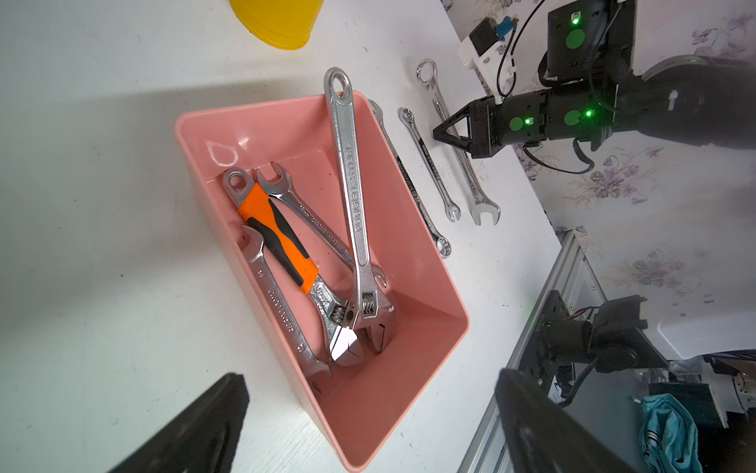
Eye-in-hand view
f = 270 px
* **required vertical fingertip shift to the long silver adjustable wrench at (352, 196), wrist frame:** 0.2 in up.
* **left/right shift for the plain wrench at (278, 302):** 3.3 in to the left.
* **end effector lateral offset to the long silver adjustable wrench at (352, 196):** 0.8 in to the left.
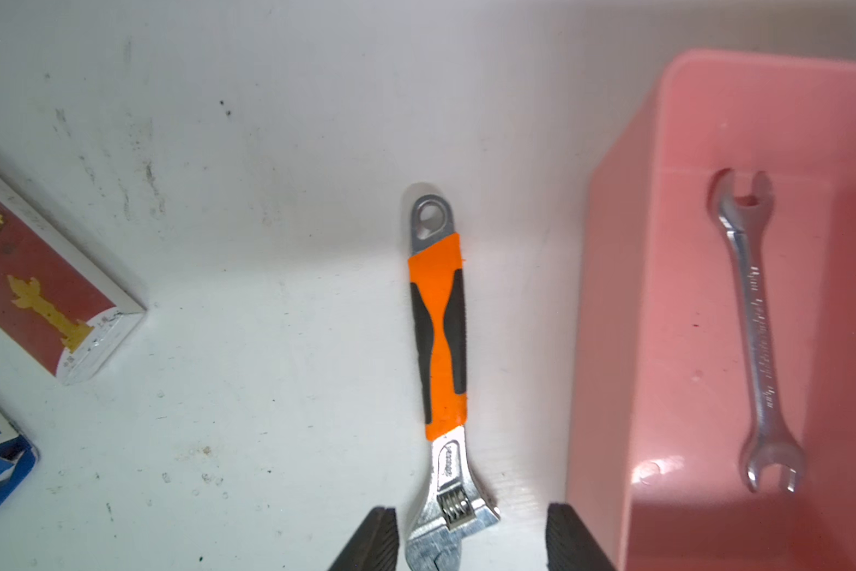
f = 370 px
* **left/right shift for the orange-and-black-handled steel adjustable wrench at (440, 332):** 0.7 in to the left.
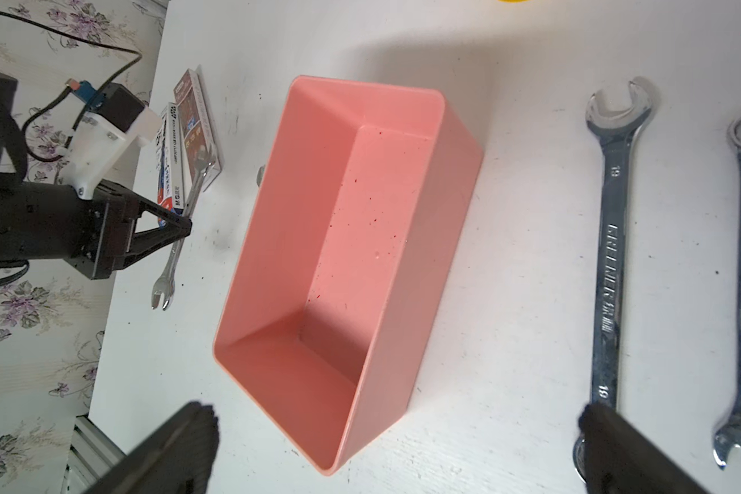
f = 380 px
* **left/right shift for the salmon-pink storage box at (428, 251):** 1.1 in to the right.
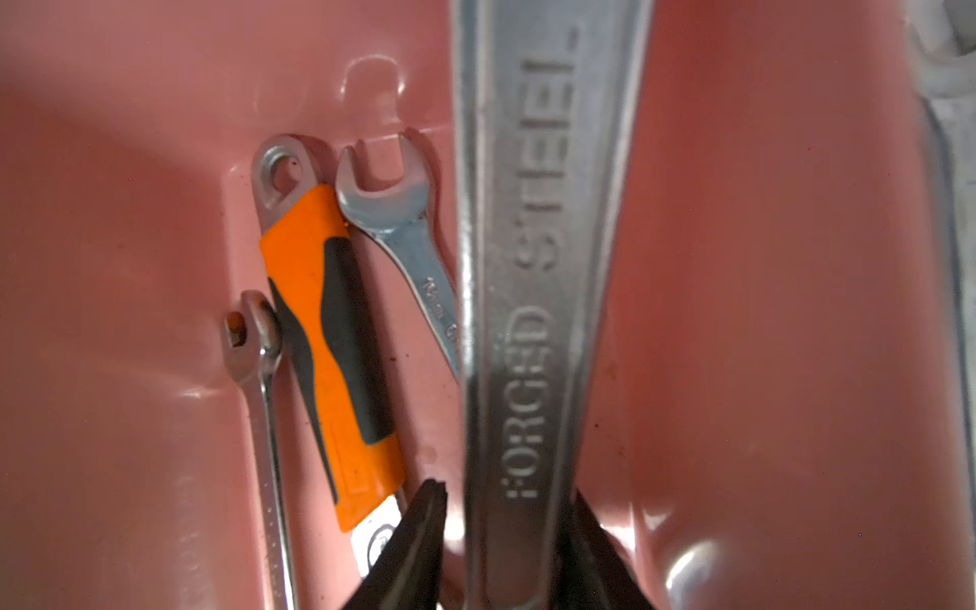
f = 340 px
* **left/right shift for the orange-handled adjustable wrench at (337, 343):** 2.0 in to the left.
